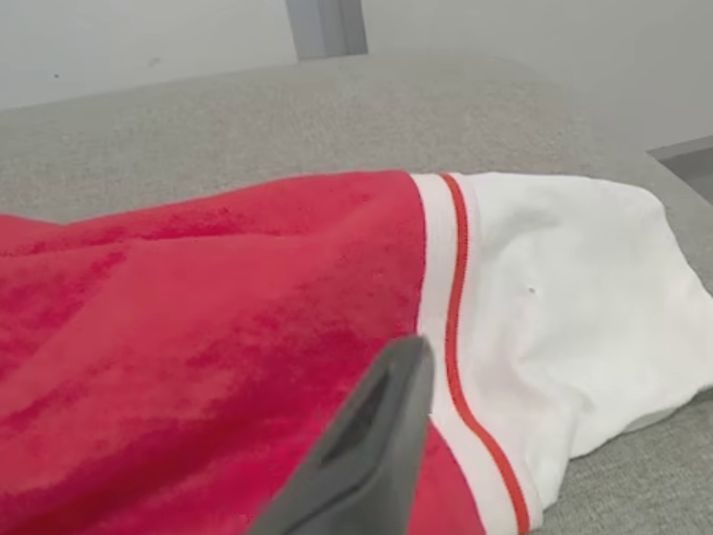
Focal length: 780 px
- line length the white sleeve at <575, 288> to the surface at <512, 230>: 2.8 centimeters
- the surface at <690, 109> depth beyond the surface at <512, 230>: 63.6 centimeters
- deeper of the surface at <586, 520> and the white sleeve at <575, 288>: the white sleeve at <575, 288>
- the surface at <469, 132> camera distance: 38.0 centimeters
- the surface at <680, 523> camera range: 20.6 centimeters
